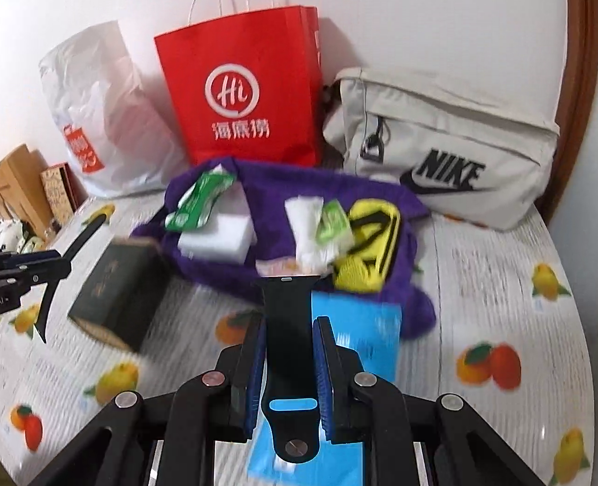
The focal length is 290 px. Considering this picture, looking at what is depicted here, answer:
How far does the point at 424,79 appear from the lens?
31.3cm

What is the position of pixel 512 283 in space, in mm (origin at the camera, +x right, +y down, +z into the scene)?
(274, 49, 289)

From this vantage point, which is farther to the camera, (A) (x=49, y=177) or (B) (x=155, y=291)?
(A) (x=49, y=177)

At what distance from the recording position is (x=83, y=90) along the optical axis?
305mm

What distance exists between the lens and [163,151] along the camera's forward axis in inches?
17.65

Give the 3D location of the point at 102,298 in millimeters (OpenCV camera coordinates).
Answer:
(-202, 57, 241)

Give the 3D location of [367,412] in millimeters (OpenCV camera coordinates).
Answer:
(20, 47, 68)

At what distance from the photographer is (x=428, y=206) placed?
37.8 centimetres

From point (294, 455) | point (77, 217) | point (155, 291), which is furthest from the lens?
point (77, 217)

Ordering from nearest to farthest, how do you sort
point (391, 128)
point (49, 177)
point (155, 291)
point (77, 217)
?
point (155, 291), point (391, 128), point (77, 217), point (49, 177)

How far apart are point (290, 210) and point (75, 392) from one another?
0.336m

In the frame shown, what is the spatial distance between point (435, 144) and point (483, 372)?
0.898 feet

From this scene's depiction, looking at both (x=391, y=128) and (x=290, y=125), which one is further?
(x=290, y=125)

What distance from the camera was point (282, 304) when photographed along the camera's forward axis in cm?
12.8

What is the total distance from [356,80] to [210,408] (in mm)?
382

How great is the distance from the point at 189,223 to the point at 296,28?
0.946ft

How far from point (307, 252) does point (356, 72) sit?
24.7 cm

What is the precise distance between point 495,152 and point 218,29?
40.9cm

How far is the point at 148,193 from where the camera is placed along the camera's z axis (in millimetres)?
483

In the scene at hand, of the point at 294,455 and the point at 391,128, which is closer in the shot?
the point at 294,455

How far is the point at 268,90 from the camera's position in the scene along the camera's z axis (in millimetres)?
365

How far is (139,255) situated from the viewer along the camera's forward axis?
0.282 m

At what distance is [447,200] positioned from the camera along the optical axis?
358 millimetres
